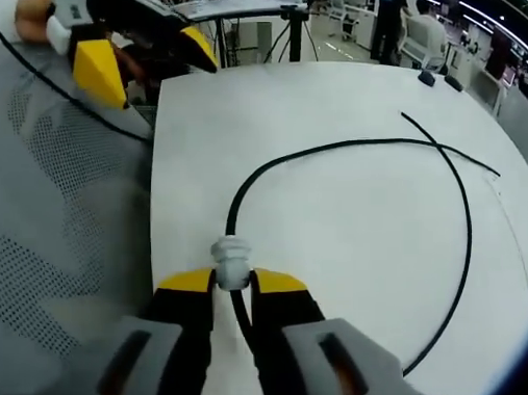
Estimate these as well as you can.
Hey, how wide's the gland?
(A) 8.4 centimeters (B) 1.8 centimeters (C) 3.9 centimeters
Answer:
B
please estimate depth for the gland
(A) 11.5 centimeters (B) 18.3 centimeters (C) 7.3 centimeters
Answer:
A
